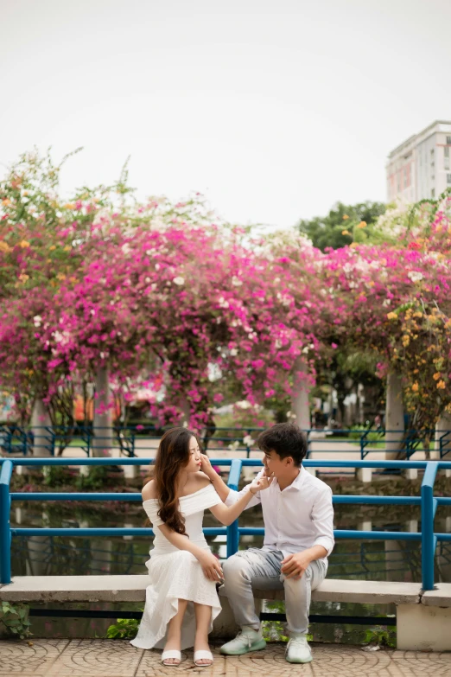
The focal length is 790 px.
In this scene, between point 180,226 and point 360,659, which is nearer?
point 360,659

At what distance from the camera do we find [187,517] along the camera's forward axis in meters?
4.09

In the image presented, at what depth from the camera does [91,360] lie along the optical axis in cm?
1443

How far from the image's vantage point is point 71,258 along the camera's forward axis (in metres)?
14.6

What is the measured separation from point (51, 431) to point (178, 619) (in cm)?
1266

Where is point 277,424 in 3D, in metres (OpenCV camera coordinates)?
(0.27, 0.44, 4.02)

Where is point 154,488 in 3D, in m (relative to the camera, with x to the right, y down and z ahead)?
(-0.37, 0.78, 4.11)

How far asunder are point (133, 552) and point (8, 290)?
606 cm

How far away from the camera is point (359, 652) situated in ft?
13.4

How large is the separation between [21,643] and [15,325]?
34.4 feet

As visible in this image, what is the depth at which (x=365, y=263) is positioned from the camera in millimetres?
13336

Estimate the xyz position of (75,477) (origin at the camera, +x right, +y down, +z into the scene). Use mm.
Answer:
(-2952, 2740, 15523)

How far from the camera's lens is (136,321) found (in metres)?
13.2

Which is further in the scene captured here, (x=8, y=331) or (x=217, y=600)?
(x=8, y=331)

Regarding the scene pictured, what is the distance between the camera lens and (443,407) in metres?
13.4

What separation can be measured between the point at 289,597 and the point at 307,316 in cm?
981

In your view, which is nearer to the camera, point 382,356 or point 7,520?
point 7,520

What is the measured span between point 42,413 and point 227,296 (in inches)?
234

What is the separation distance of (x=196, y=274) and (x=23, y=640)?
9.02 metres

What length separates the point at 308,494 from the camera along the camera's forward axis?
13.3ft

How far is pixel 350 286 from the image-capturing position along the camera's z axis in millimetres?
13492
